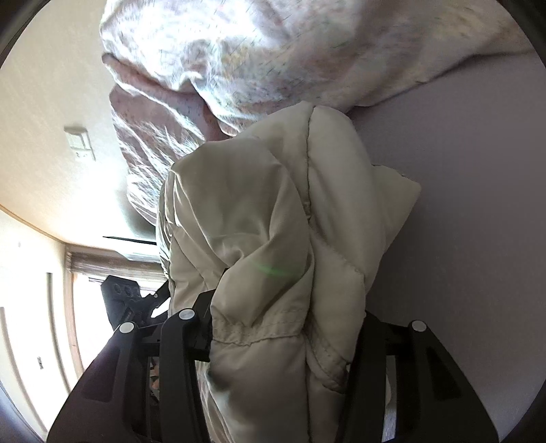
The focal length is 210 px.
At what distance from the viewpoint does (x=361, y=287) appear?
7.0 cm

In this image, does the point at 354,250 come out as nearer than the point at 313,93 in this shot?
Yes

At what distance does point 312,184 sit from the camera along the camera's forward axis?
3.48 inches

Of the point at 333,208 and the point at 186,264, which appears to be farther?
the point at 186,264

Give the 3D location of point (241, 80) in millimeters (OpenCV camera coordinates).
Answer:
(-26, -127, 159)

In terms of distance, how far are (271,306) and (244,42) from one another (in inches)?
7.10

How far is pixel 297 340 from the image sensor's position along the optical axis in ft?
0.234

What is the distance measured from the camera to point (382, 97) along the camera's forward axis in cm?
13.2

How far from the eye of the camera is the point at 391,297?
0.418 feet

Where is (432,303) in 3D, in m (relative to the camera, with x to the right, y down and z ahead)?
(0.105, 0.053, 0.097)

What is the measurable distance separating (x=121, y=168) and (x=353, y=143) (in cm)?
87.4

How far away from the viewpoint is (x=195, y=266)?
0.379ft

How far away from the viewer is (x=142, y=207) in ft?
1.538

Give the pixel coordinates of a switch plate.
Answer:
[80,141]

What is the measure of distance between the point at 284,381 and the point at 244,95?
21.3cm

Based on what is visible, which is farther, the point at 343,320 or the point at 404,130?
the point at 404,130

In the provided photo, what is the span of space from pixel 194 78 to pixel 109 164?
70.8 centimetres

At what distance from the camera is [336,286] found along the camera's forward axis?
73 mm
